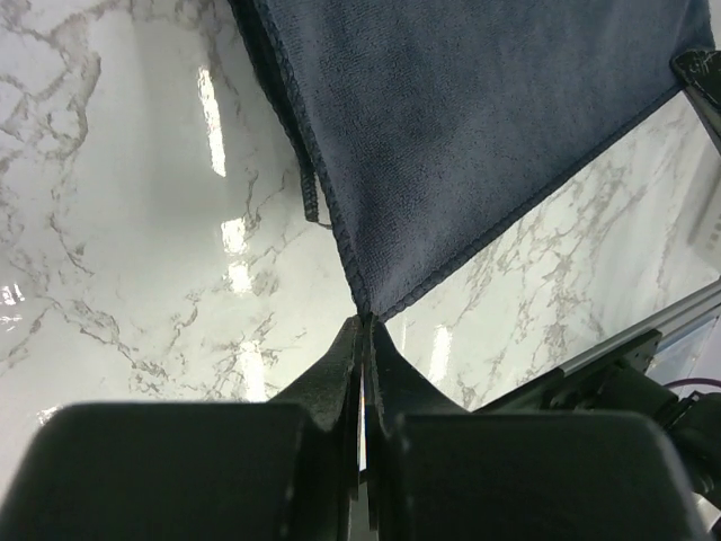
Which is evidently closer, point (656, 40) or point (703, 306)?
point (656, 40)

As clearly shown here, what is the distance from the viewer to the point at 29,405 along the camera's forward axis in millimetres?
164

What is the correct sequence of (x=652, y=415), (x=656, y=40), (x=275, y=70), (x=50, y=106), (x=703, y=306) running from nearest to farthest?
(x=50, y=106) → (x=275, y=70) → (x=656, y=40) → (x=652, y=415) → (x=703, y=306)

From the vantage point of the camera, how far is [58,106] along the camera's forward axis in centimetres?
13.0

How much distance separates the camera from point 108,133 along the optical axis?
0.140m

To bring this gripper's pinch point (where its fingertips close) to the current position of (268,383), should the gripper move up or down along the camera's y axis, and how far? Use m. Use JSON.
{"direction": "down", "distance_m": 0.038}

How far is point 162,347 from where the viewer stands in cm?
18.3

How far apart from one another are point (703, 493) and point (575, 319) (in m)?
0.171

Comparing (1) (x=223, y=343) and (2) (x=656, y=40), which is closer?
(1) (x=223, y=343)

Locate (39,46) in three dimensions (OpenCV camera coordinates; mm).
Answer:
(-91, -63, 122)

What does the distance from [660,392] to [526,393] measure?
0.469ft

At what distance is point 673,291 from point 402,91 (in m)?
0.461

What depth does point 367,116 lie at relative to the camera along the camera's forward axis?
0.169 m

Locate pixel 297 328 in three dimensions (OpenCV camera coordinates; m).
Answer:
(-0.034, 0.028, 0.218)

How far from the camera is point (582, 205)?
0.309m

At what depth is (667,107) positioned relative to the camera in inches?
12.32

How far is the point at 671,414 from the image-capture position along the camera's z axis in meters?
0.406

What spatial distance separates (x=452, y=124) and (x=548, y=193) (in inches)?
2.80

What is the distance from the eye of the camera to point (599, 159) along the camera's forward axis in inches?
11.64

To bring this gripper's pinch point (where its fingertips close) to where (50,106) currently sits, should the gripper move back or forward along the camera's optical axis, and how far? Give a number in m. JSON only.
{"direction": "back", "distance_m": 0.020}

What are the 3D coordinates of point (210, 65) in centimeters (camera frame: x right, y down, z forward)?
(-5.2, -6.9, 14.7)

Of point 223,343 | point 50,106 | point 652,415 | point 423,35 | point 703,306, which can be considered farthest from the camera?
point 703,306

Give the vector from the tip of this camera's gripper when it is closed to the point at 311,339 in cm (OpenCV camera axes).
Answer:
(-2.7, 1.6, 7.7)

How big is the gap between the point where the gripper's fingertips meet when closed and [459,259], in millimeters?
66

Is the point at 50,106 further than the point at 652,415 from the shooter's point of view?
No

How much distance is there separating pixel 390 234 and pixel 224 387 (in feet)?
0.363
